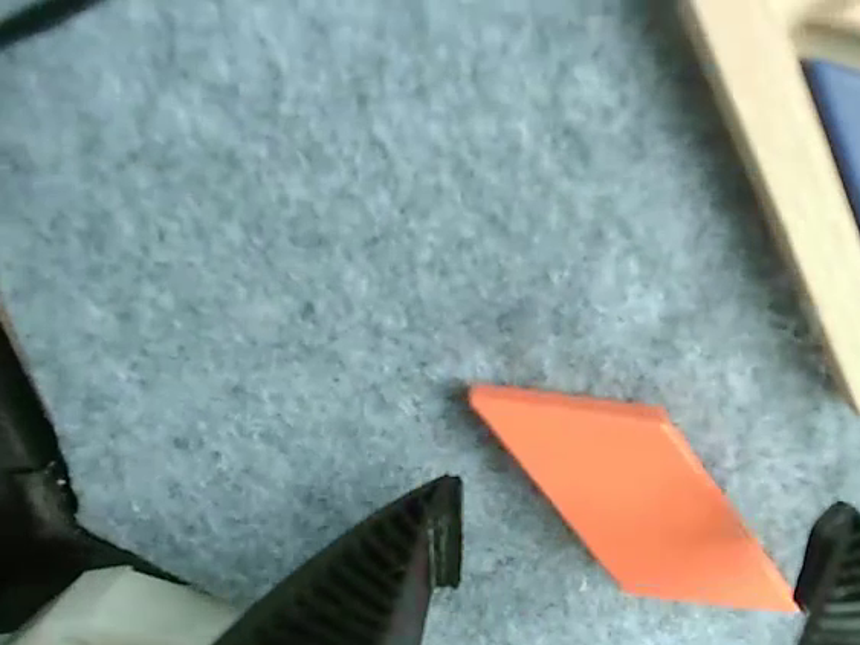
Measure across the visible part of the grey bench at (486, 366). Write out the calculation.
Actual size ~ 13.6 cm
Endpoints: (26, 366), (821, 366)
Apparent size = 821 - 26 = 795 px
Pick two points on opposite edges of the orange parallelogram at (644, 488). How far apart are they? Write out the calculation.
Actual size ~ 2.5 cm
Endpoints: (582, 541), (692, 450)
Apparent size = sqrt((692 - 582)**2 + (541 - 450)**2) = 143 px
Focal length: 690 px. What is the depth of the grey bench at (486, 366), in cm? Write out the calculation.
Distance = focal length * actual size / apparent size = 690 * 13.6 / 795 = 11.8 cm
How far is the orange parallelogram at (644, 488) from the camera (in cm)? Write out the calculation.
Distance = focal length * actual size / apparent size = 690 * 2.5 / 143 = 12.1 cm
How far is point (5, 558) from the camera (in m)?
0.128
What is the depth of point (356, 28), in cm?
9.9
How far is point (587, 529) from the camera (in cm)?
12.1
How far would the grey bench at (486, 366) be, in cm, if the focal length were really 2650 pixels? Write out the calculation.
Distance = focal length * actual size / apparent size = 2650 * 13.6 / 795 = 45.3 cm
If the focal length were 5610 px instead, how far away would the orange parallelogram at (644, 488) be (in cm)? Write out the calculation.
Distance = focal length * actual size / apparent size = 5610 * 2.5 / 143 = 98.1 cm
